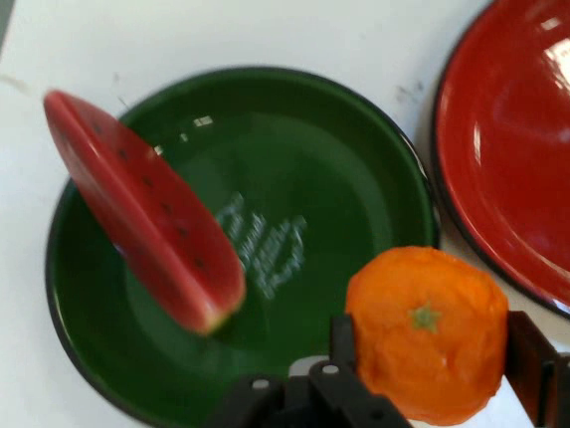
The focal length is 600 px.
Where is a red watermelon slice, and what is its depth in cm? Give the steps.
Position in the image: (144, 209)
Edges: (51, 91), (229, 314)
Apparent size = sqrt((229 - 51)^2 + (314 - 91)^2) = 285 px
Physical size: about 14.6 cm
Distance from the camera = focal length * physical size / apparent size = 600 * 14.6 / 285 = 30.7 cm
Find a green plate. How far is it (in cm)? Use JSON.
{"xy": [328, 178], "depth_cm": 36.7}
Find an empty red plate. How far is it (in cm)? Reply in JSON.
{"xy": [557, 150], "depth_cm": 35.5}
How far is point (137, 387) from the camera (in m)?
0.33
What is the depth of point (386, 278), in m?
0.18
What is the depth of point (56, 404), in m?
0.35
